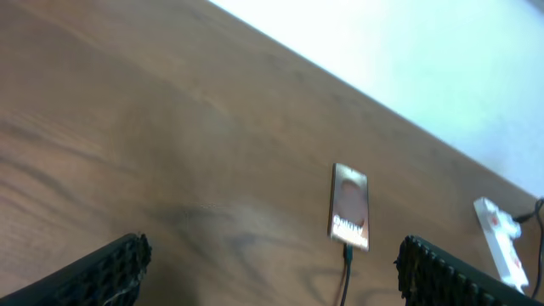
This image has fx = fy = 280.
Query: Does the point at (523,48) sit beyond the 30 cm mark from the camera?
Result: yep
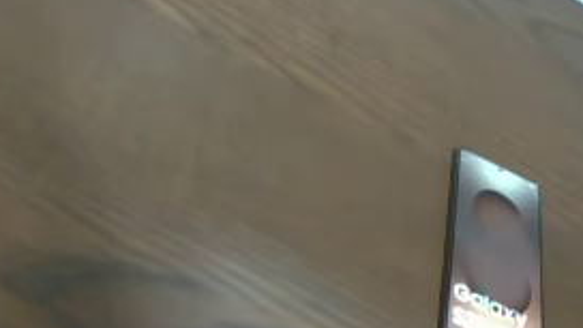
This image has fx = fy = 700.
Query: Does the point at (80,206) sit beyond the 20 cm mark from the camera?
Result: yep
